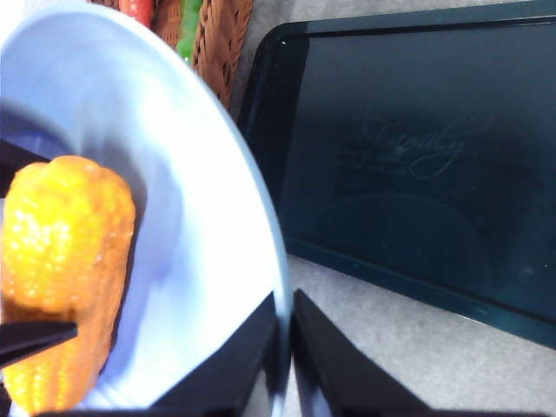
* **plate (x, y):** (x=200, y=190)
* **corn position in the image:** (x=65, y=261)
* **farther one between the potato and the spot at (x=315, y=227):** potato not visible
